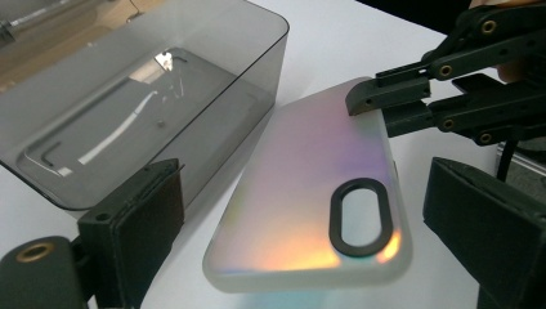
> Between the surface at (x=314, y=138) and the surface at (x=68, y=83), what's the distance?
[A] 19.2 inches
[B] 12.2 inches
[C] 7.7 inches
B
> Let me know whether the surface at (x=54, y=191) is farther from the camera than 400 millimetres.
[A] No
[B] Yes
A
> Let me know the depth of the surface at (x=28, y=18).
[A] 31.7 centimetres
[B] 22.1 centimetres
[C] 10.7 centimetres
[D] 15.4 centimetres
B
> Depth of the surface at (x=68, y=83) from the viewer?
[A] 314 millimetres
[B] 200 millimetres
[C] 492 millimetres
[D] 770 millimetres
A
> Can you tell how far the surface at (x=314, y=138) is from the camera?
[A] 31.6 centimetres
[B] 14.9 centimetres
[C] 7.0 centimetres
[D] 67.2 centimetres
B
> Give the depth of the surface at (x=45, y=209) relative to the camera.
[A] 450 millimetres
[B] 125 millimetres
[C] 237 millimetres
C
